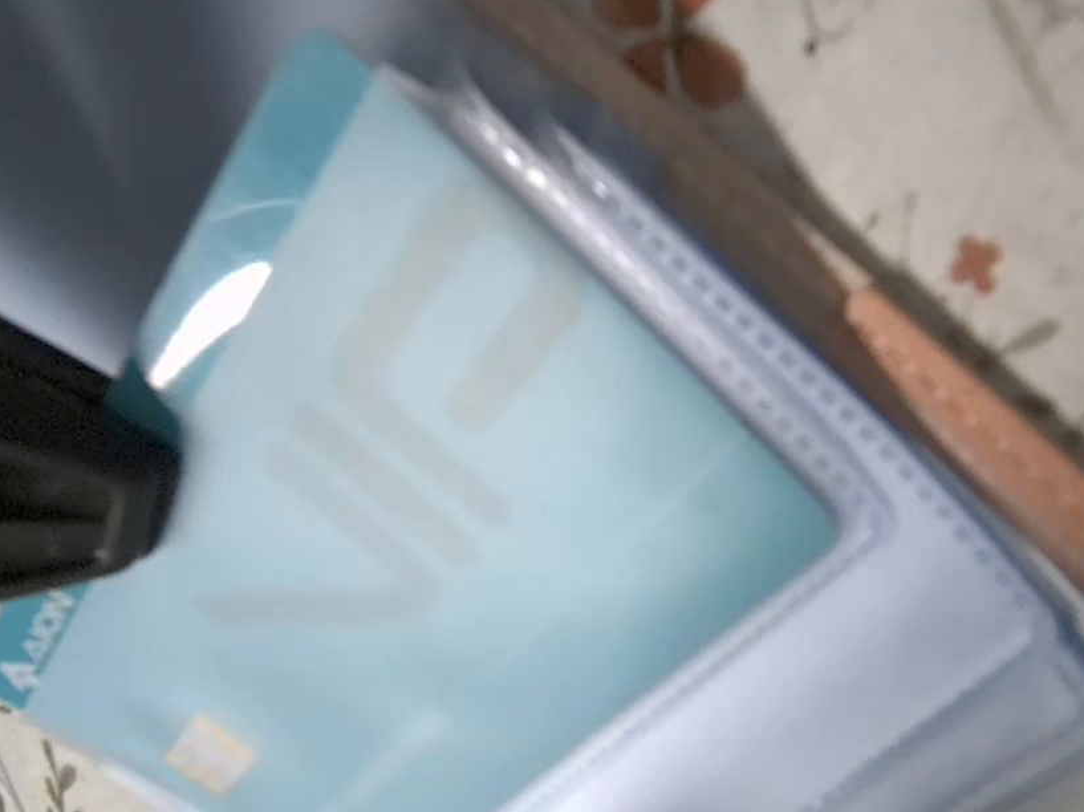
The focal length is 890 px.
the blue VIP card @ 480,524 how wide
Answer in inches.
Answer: ~2.1 inches.
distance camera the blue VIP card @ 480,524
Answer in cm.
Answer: ~7.9 centimeters.
